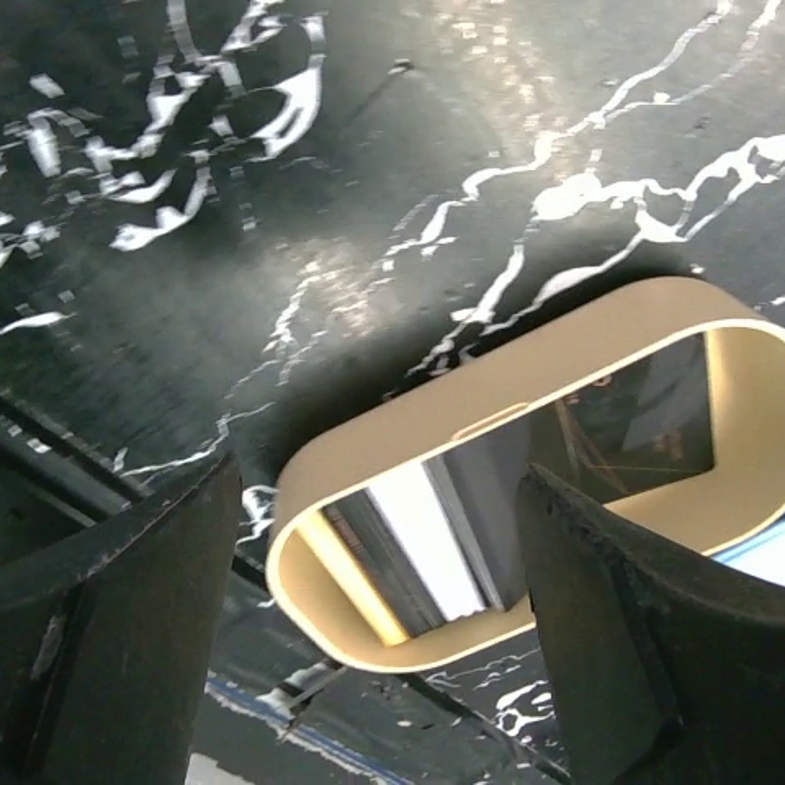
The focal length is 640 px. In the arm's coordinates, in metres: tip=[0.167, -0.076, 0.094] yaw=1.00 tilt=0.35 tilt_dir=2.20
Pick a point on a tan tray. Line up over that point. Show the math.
Tan tray: at (759, 367)
Going straight down, the gripper lands at: (346, 329)
Gap right in the picture ≈ 0.136 m
Gap up in the picture ≈ -0.009 m
Picture right, in the arm's axes = (cos(yaw), sin(yaw)) = (cos(1.00), sin(1.00)) = (0.540, 0.841)
Picture up, in the arm's axes = (-sin(yaw), cos(yaw)) = (-0.841, 0.540)
Move = gap right × picture right + gap up × picture up = 0.136 × (0.540, 0.841) + (-0.009) × (-0.841, 0.540) = (0.081, 0.110) m
Goal = tip + move = (0.167, -0.076) + (0.081, 0.110) = (0.248, 0.034) m
Length of the move = √(0.081² + 0.110²) = 0.137 m
Already lined up (within 0.02 m)? 0.137 ≥ 0.02, so no
